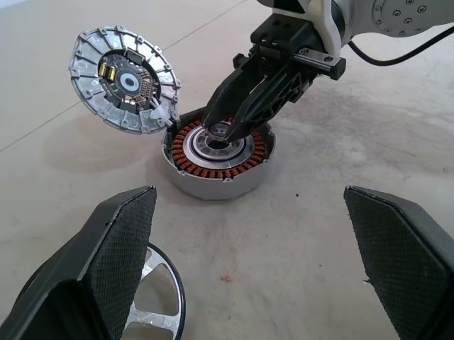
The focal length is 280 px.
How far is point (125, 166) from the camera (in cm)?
24.3
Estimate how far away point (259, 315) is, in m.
0.164
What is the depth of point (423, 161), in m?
0.251
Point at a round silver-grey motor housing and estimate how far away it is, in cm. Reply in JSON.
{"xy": [206, 188], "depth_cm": 20.8}
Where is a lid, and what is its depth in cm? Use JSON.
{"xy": [123, 79], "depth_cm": 22.3}
